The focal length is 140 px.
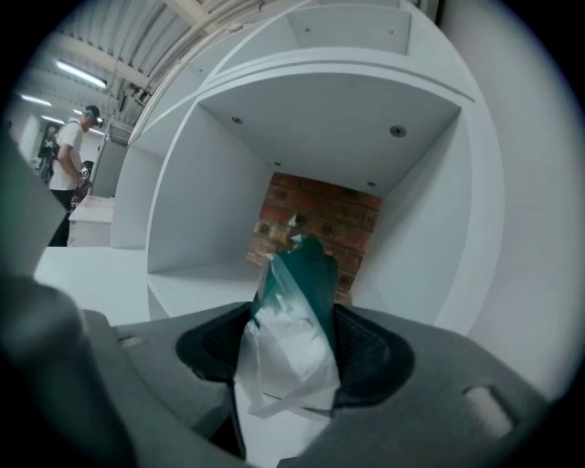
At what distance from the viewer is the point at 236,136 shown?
0.613 feet

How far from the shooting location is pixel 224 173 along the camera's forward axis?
0.654 feet

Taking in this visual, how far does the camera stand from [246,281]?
24.7 centimetres

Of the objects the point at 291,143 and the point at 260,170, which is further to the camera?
the point at 260,170

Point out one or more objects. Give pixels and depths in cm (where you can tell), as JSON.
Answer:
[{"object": "person", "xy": [69, 137]}, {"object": "brick back wall", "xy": [314, 219], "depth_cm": 39.4}]

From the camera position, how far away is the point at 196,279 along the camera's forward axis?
182mm

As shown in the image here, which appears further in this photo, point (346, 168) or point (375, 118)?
point (346, 168)

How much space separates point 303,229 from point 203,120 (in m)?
0.338

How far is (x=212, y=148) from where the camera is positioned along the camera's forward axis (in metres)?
0.162

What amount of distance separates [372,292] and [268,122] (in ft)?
0.863

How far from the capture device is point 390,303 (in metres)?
0.113

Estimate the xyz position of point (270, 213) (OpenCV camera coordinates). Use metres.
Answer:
(-0.077, -0.061, 0.436)

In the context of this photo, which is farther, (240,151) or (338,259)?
(338,259)

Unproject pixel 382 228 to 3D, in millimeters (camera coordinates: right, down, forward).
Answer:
(157, -8, 220)

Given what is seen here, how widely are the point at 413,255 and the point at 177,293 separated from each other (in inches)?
10.46

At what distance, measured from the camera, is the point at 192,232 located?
0.181 metres

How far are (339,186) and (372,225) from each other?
14.1 cm

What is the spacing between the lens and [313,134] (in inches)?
5.68
